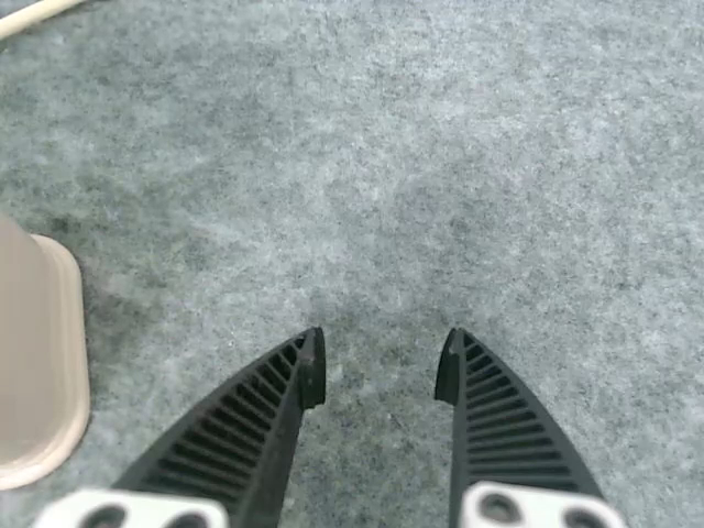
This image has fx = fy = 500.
From this vantage point, how far off is the point at [392, 323]?
A. 16.0 cm
B. 31.5 cm
C. 4.2 cm
D. 8.2 cm
A.

the point at [50, 484] vs the point at [403, 86], which is further away
A. the point at [403, 86]
B. the point at [50, 484]
A.

Where along the depth axis is the point at [358, 175], counting from the camera?
A. 9.9 cm
B. 18.0 cm
B.

Along the viewing direction, how far away is the point at [109, 72]?
A. 6.3 cm
B. 18.4 cm
C. 3.7 cm
D. 10.7 cm
B.

